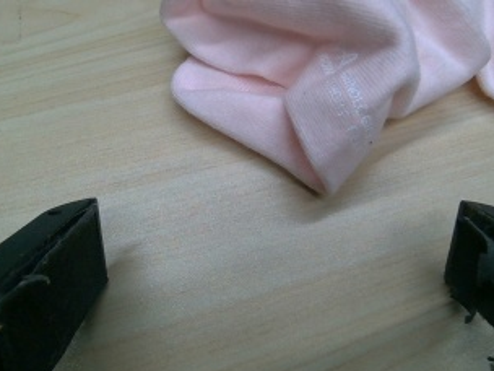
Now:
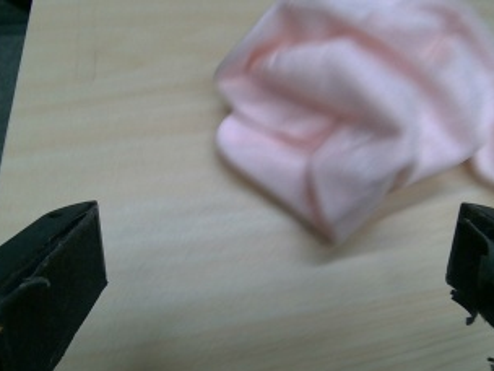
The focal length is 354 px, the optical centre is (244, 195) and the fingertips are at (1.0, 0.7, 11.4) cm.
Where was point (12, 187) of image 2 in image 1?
out of view
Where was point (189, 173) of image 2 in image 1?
[144, 133]
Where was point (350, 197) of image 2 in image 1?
[339, 132]
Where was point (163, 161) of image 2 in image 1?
[112, 124]
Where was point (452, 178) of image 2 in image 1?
[458, 103]
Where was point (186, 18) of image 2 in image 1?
out of view
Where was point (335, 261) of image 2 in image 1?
[330, 215]
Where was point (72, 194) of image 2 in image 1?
[3, 174]
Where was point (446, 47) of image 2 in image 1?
out of view
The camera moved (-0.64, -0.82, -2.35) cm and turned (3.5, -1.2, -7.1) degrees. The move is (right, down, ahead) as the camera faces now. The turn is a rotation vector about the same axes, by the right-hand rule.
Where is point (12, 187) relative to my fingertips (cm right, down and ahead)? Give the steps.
Same point in image 1: out of view, so can't triangulate
Depth ≈ 13.6 cm
Right of the camera = (x - centre x) * depth / focal length = (12 - 244) * 13.6 / 354 = -8.9 cm
Down from the camera = (y - centre y) * depth / focal length = (187 - 195) * 13.6 / 354 = -0.3 cm
From the fingertips = (right, down, depth) - fingertips = (-8.9, -0.3, 13.6) - (1.0, 0.7, 11.4) = (-9.9, -1.0, 2.2) cm
Is that point where the fingertips would close? no
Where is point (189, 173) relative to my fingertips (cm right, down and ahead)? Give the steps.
Same point in image 1: (144, 133)
Lens distortion: small
With the camera's turn undone = (144, 133) rotated by (-3.5, 1.2, 7.1) degrees = (160, 144)
Parallax in x = 160 - 189 = -29 px
Pixels from centre = 160 - 244 = -84 px
Depth = (focal length * move right - pixels from centre * move ahead) / parallax = (354 * (-0.64) - (-84) * (-2.35)) / (-29) = (-226.56 - 197.4) / (-29) = -423.96 / (-29) = 14.6 cm
Right of the camera = (x - centre x) * depth / focal length = (189 - 244) * 14.6 / 354 = -2.3 cm
Down from the camera = (y - centre y) * depth / focal length = (173 - 195) * 14.6 / 354 = -0.9 cm
From the fingertips = (right, down, depth) - fingertips = (-2.3, -0.9, 14.6) - (1.0, 0.7, 11.4) = (-3.3, -1.6, 3.2) cm
Is that point where the fingertips would close? no
